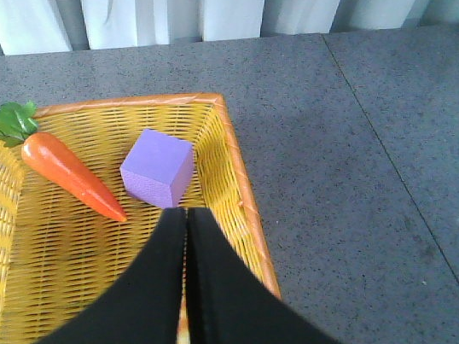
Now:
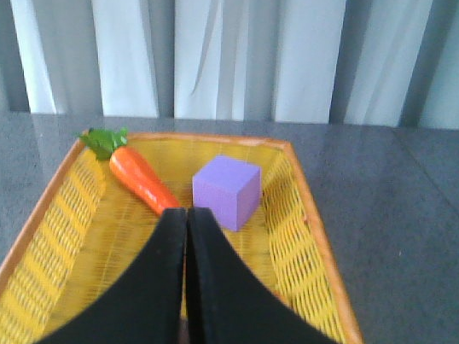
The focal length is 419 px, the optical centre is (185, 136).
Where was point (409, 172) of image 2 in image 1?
[341, 97]
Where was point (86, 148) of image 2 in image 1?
out of view
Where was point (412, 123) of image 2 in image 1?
[344, 23]
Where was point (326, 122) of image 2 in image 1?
[257, 36]
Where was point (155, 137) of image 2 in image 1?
[70, 111]
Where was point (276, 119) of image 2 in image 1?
[205, 39]
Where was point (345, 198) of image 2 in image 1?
[279, 143]
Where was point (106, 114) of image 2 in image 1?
[7, 54]
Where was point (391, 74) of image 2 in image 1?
out of view
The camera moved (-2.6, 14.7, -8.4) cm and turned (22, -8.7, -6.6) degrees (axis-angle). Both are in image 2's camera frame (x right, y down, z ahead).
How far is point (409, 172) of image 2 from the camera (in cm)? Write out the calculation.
Same point in image 1: (341, 97)
Lens distortion: small
With the camera's turn undone = (341, 97) rotated by (-22, 8.7, 6.6) degrees = (423, 290)
Shift in y = 290 − 172 = 118 px
Pixels from centre = 290 − 136 = 154 px
Depth = (focal length × move down − pixels from centre × move ahead) / shift = (419 × 14.7 − 154 × (-8.4)) / 118 = (6159.3 − (-1293.6)) / 118 = 7452.9 / 118 = 63.2 cm
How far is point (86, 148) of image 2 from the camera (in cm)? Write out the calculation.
Same point in image 1: out of view, so can't triangulate
Estimated depth ≈ 54.6 cm
